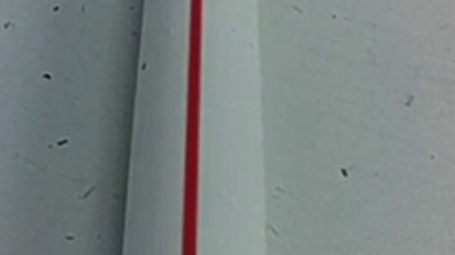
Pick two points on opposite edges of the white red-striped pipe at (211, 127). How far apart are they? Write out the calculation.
True size: about 2.6 cm
Edges: (133, 126), (261, 128)
Size in the image = sqrt((261 - 133)^2 + (128 - 126)^2) = 128 px
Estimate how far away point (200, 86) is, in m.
0.131
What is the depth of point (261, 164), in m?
0.128
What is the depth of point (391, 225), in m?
0.119
